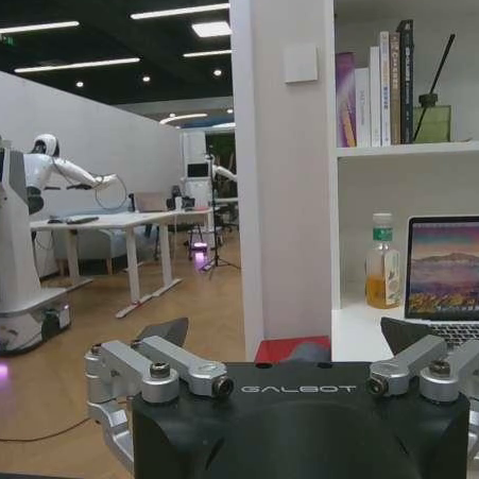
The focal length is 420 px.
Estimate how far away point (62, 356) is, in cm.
253.8
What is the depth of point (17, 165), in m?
2.581
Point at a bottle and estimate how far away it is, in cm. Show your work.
Position in the image: (383, 267)
Opposite edges: (383, 214), (383, 308)
Size in the image = 308 - 214 = 94 px
Actual size ~ 20.1 cm
Depth = focal length * actual size / size in the image = 420 * 20.1 / 94 = 89.8 cm
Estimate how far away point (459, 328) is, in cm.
73.4
